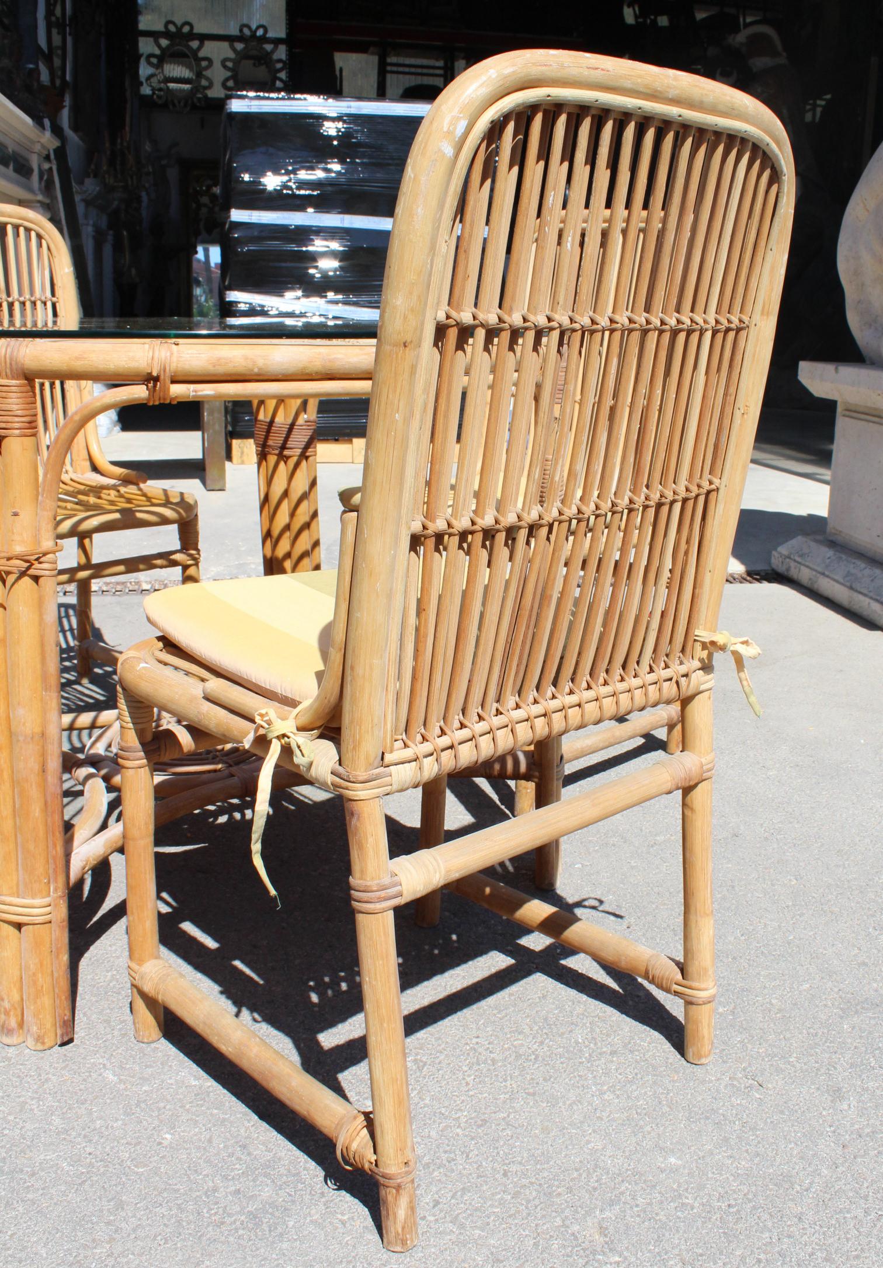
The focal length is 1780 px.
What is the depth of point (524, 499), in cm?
165.9
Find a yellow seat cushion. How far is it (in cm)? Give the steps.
Location: (254, 628)
Opposite edges: (145, 610), (330, 640)
Size in the image = √((330 - 145)² + (640 - 610)²) = 187 px
Real size ≈ 20.1 cm
Depth = focal length × real size / size in the image = 1780 × 20.1 / 187 = 191.3 cm
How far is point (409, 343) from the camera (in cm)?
151.5
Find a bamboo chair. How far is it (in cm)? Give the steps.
Location: (501, 549)
Opposite edges: (306, 1117), (661, 70)
Size in the image = √((661 - 306)² + (1117 - 70)²) = 1106 px
Real size ≈ 105.1 cm
Depth = focal length × real size / size in the image = 1780 × 105.1 / 1106 = 169.1 cm
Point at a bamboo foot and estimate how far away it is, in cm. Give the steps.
Location: (696, 884)
Opposite edges: (696, 696), (696, 1064)
Size in the image = 1064 - 696 = 368 px
Real size ≈ 41.1 cm
Depth = focal length × real size / size in the image = 1780 × 41.1 / 368 = 198.8 cm
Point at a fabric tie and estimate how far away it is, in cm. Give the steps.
Location: (268, 767)
Opposite edges: (270, 896), (283, 719)
Size in the image = √((283 - 270)² + (896 - 719)²) = 177 px
Real size ≈ 16.8 cm
Depth = focal length × real size / size in the image = 1780 × 16.8 / 177 = 168.9 cm
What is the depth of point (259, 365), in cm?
187.0
